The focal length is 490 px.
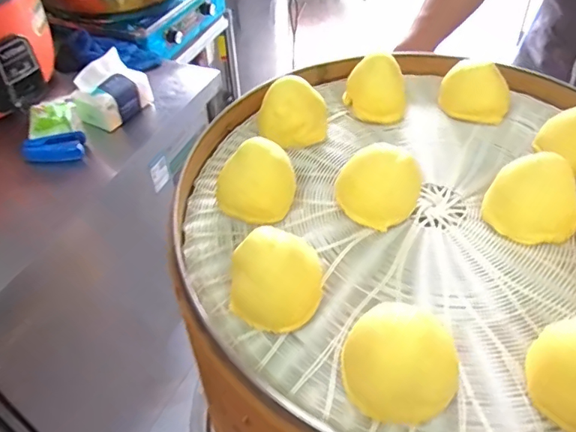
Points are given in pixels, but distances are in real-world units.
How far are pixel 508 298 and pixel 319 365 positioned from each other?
167 mm

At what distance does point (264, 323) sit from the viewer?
38.7 cm

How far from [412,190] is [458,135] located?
14.7 cm

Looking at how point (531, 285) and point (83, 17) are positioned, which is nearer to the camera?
point (531, 285)

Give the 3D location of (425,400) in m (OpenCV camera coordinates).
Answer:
(0.088, 0.117, 0.325)

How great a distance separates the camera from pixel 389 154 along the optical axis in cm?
43.1

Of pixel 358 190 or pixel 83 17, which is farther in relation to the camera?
pixel 83 17

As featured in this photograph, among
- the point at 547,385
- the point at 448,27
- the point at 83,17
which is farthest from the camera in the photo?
the point at 83,17

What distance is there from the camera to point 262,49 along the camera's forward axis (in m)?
1.90

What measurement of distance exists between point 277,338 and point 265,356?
17 millimetres

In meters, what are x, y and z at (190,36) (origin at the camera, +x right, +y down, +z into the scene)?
(-0.274, -0.503, 1.322)

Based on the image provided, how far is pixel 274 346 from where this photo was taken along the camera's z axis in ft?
1.26

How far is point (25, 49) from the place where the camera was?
0.86 meters

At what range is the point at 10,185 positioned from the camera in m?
0.93

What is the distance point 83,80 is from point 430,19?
630mm

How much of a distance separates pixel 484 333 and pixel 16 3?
2.898 feet

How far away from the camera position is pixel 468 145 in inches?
21.39

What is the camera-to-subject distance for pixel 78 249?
829 mm

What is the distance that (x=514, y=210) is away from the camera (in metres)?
0.44

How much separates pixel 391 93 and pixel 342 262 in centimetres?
23.0

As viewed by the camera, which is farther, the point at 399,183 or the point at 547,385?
the point at 399,183

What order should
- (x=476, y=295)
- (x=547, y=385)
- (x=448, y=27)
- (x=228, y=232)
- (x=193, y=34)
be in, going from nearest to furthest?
(x=547, y=385) → (x=476, y=295) → (x=228, y=232) → (x=448, y=27) → (x=193, y=34)

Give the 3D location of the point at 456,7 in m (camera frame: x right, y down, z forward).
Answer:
(0.269, -0.333, 0.754)
